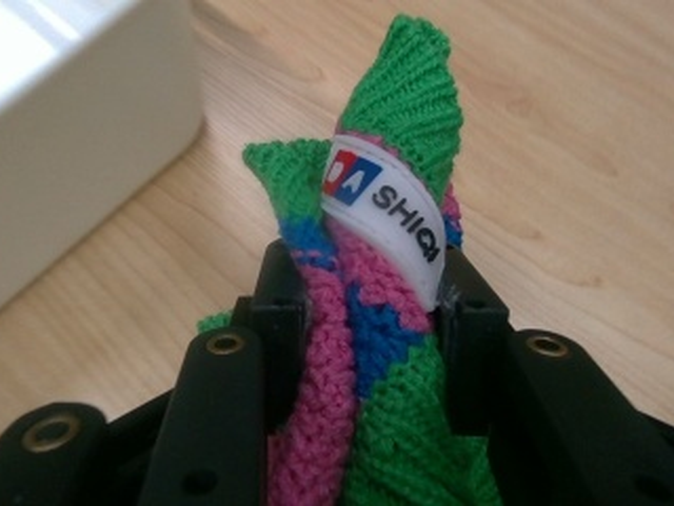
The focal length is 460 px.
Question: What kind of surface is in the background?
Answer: It is a light surface with a wood-grain look.

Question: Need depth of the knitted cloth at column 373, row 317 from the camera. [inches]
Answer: About 3.2 inches.

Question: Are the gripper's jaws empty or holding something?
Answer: Holding something

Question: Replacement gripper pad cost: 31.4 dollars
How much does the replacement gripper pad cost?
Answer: The replacement gripper pad costs 31.4 dollars.

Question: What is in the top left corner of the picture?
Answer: It is part of a white object with a rounded corner, which looks like a box or bin.

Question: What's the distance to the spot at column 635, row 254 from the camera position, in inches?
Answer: About 8.8 inches.

